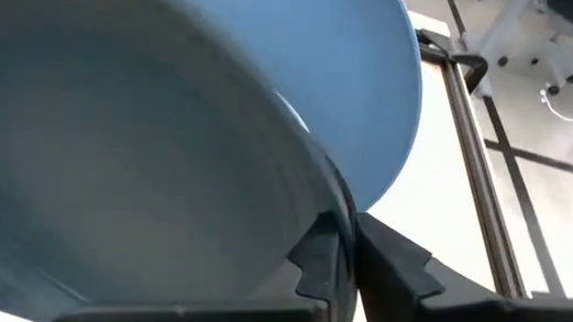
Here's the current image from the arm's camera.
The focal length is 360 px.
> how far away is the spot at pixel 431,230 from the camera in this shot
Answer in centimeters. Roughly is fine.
roughly 39 centimeters
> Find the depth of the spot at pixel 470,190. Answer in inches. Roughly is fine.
roughly 18 inches
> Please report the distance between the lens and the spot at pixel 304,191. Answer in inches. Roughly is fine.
roughly 5 inches
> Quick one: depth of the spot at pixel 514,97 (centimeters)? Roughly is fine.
roughly 227 centimeters
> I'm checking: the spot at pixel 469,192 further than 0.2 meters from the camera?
yes
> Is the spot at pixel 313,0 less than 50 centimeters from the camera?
yes
